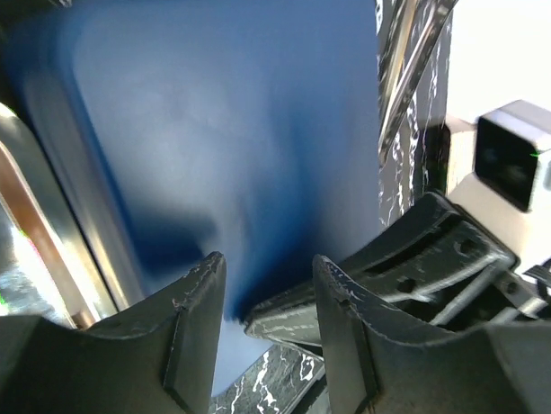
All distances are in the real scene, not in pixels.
direct distance the spot at x=347, y=75–the spot at x=369, y=212 ... 9.9 centimeters
the spot at x=529, y=23 to the spot at x=369, y=343 straight line ... 55.5 centimeters
the spot at x=347, y=75 camera range ... 19.7 centimeters
lens-to-spot at x=310, y=94 distance ... 17.8 centimeters
range the spot at x=364, y=226 to the spot at x=478, y=310 ... 9.4 centimeters
the spot at x=369, y=212 depth from viewpoint ... 25.2 centimeters
